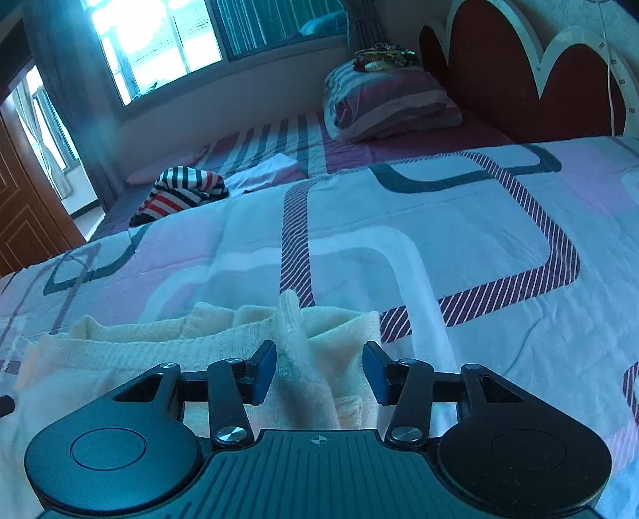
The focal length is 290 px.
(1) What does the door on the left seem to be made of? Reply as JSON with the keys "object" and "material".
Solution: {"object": "door", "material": "wood"}
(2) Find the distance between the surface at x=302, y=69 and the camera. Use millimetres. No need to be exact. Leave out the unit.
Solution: 1396
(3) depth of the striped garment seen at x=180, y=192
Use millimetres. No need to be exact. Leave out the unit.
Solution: 781
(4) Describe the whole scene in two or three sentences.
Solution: A dark two-fingered gripper is held over a bed with a patterned cover, with a cream-white cloth lying in front of it. Further back are a striped pillow, a bundled striped cloth and bright windows with curtains. A brown wooden door stands open on the left.
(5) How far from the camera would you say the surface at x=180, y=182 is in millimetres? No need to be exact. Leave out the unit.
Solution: 796
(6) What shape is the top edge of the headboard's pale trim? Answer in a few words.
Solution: Scalloped, curving in rounded arches
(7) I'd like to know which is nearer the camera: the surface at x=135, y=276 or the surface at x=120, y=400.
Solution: surface at x=120, y=400
